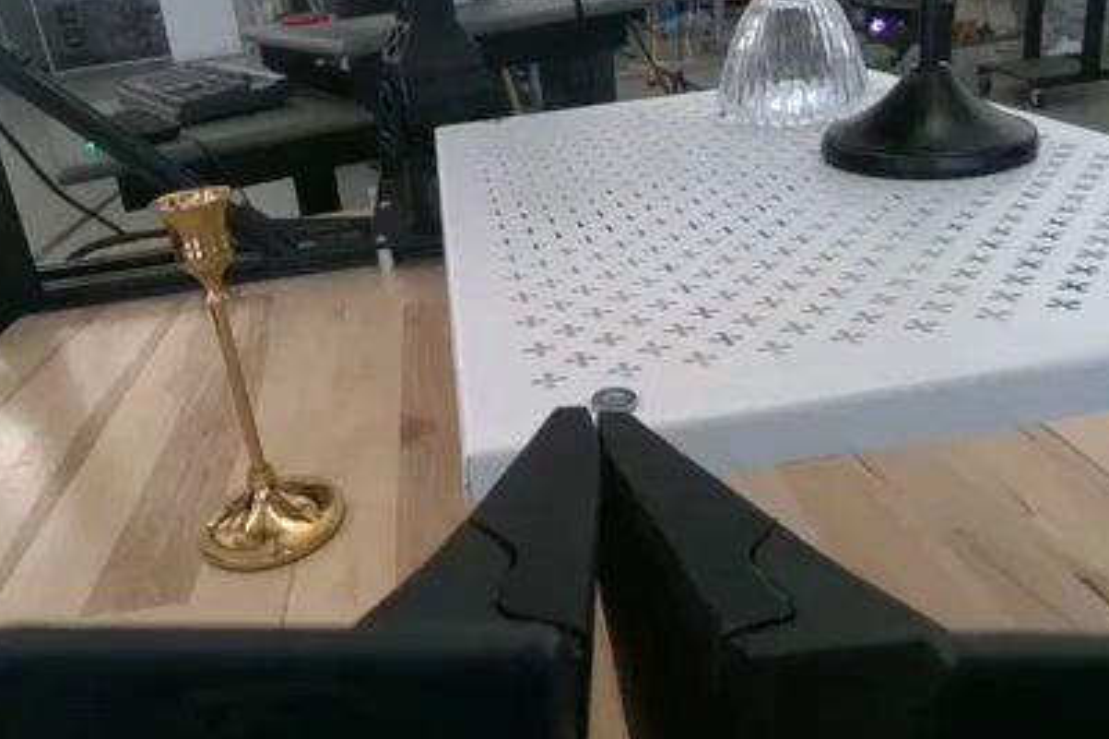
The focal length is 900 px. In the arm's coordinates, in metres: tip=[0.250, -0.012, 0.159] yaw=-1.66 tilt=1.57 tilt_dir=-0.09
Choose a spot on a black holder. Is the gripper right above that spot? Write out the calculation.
Black holder: at (930, 137)
Spot straight below the gripper: below the image
Error right in the image ≈ 0.128 m
Error up in the image ≈ 0.200 m
Image right, in the arm's axes = (cos(yaw), sin(yaw)) = (cos(-1.66), sin(-1.66)) = (-0.089, -0.996)
Image up, in the arm's axes = (-sin(yaw), cos(yaw)) = (0.996, -0.089)
Move = error right × image right + error up × image up = 0.128 × (-0.089, -0.996) + 0.200 × (0.996, -0.089) = (0.188, -0.145) m
New position = tip + move = (0.250, -0.012) + (0.188, -0.145) = (0.438, -0.157) m
Distance to move = √(0.188² + (-0.145)²) = 0.237 m
Lined up (within 0.02 m)? 0.237 ≥ 0.02, so no
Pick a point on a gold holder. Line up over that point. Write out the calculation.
Gold holder: at (277, 521)
Spot straight below the gripper: below the image
Error right in the image ≈ -0.139 m
Error up in the image ≈ 0.254 m
Image right, in the arm's axes = (cos(yaw), sin(yaw)) = (cos(-1.66), sin(-1.66)) = (-0.089, -0.996)
Image up, in the arm's axes = (-sin(yaw), cos(yaw)) = (0.996, -0.089)
Move = error right × image right + error up × image up = -0.139 × (-0.089, -0.996) + 0.254 × (0.996, -0.089) = (0.265, 0.116) m
New position = tip + move = (0.250, -0.012) + (0.265, 0.116) = (0.515, 0.104) m
Distance to move = √(0.265² + 0.116²) = 0.289 m
Lined up already (within 0.02 m)? 0.289 ≥ 0.02, so no
